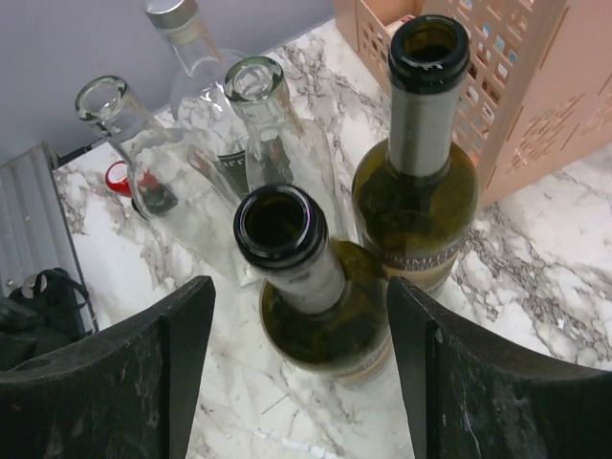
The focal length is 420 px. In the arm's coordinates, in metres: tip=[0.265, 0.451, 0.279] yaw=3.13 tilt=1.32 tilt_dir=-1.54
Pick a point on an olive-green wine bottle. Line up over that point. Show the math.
Olive-green wine bottle: at (321, 303)
Spot straight below the gripper: (302, 284)
Error right in the picture ~ 0.003 m
Error up in the picture ~ 0.000 m
Picture right, in the arm's axes = (cos(yaw), sin(yaw)) = (cos(3.13), sin(3.13)) = (-1.000, 0.012)
Picture up, in the arm's axes = (-sin(yaw), cos(yaw)) = (-0.012, -1.000)
Move = error right * picture right + error up * picture up = 0.003 * (-1.000, 0.012) + 0.000 * (-0.012, -1.000) = (-0.003, 0.000) m
Goal = tip + move = (0.265, 0.451) + (-0.003, 0.000) = (0.262, 0.451) m
Distance to move = sqrt((-0.003)**2 + 0.000**2) = 0.003 m
Lined up before moving (within 0.02 m)? 0.003 < 0.02, so yes
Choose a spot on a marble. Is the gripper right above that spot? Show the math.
Marble: at (586, 274)
Spot straight below the gripper: (302, 284)
Error right in the picture ~ 0.219 m
Error up in the picture ~ 0.080 m
Picture right, in the arm's axes = (cos(yaw), sin(yaw)) = (cos(3.13), sin(3.13)) = (-1.000, 0.012)
Picture up, in the arm's axes = (-sin(yaw), cos(yaw)) = (-0.012, -1.000)
Move = error right * picture right + error up * picture up = 0.219 * (-1.000, 0.012) + 0.080 * (-0.012, -1.000) = (-0.220, -0.077) m
Goal = tip + move = (0.265, 0.451) + (-0.220, -0.077) = (0.045, 0.374) m
Distance to move = sqrt((-0.220)**2 + (-0.077)**2) = 0.233 m
Lined up (within 0.02 m)? 0.233 >= 0.02, so no
